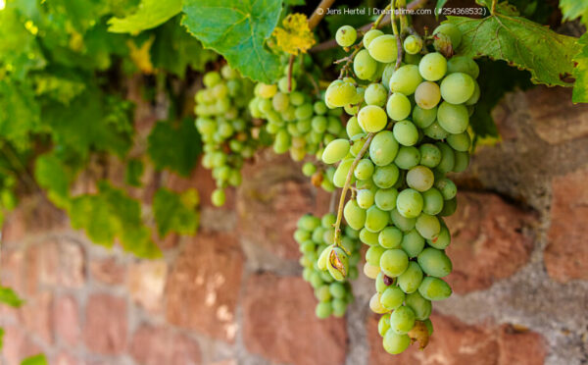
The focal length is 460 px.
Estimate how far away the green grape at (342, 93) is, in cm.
41.6
